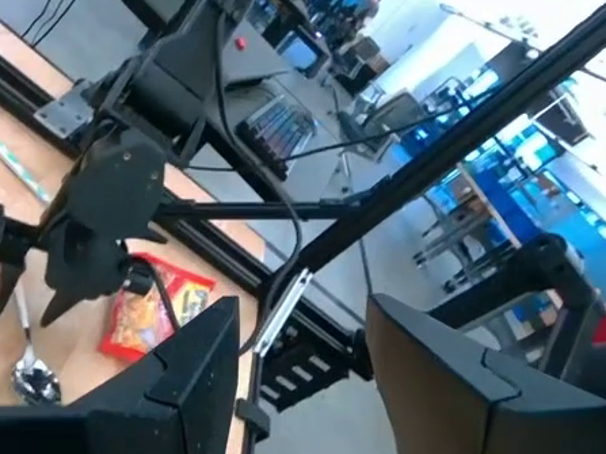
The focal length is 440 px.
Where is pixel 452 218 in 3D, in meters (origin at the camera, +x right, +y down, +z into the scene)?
(1.587, -0.086, 4.903)

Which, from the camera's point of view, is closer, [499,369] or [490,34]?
[499,369]

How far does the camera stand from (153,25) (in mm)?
863

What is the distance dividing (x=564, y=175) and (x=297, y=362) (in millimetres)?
4692

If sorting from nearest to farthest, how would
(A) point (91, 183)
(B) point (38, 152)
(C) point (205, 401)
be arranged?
1. (C) point (205, 401)
2. (A) point (91, 183)
3. (B) point (38, 152)

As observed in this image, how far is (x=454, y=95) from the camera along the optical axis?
461.3cm

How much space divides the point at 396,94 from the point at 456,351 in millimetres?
4923

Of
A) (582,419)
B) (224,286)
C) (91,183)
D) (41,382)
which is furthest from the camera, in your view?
(224,286)

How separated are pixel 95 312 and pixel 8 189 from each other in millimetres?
179

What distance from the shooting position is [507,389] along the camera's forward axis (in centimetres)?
6.4

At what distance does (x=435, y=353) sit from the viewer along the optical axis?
0.076 m

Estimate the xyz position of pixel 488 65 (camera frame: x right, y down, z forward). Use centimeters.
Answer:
(179.1, -157.0, 446.5)

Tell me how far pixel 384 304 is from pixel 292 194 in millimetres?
844

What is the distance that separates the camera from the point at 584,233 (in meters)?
4.454

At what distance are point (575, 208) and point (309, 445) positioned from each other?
3.940 metres

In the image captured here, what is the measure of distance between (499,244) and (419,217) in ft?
3.186

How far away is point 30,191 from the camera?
1.645 feet

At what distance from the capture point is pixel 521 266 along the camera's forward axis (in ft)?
2.320

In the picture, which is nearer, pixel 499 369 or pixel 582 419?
pixel 582 419

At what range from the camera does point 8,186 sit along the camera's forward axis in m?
0.483

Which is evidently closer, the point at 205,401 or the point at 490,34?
the point at 205,401

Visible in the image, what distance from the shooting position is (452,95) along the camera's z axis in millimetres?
4616

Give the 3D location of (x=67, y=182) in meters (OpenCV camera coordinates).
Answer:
(-0.208, -0.040, 0.368)
